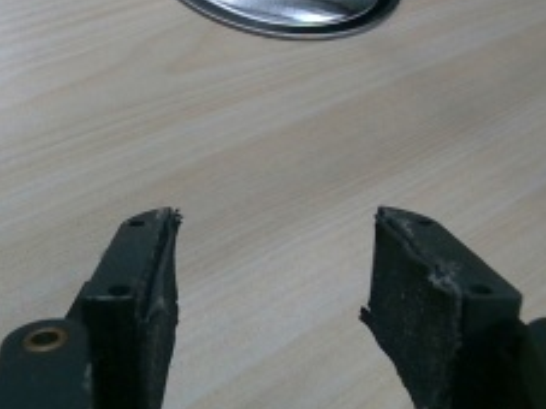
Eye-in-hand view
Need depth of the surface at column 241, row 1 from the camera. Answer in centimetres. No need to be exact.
27 centimetres
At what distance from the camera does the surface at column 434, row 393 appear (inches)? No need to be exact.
3 inches
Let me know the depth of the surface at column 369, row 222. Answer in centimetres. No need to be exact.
21 centimetres
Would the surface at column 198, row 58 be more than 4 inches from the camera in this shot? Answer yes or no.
yes
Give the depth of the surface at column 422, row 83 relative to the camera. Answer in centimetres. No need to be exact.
27 centimetres
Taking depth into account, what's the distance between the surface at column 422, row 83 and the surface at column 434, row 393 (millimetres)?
217 millimetres
